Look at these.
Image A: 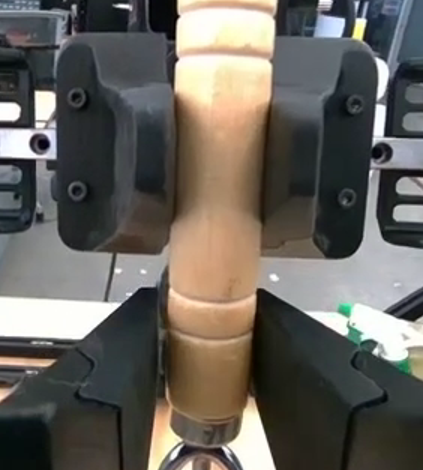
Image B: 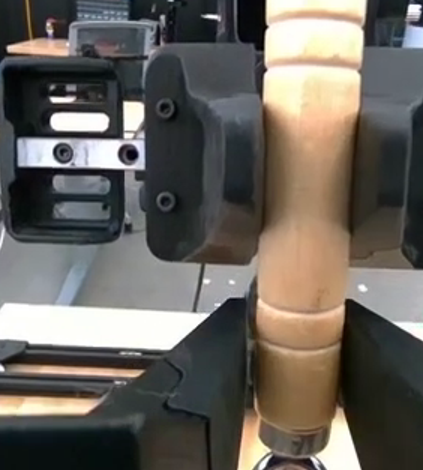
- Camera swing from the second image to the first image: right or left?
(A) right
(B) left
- A
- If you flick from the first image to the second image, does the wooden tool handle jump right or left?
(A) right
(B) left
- A
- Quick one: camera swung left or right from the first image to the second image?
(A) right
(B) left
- B
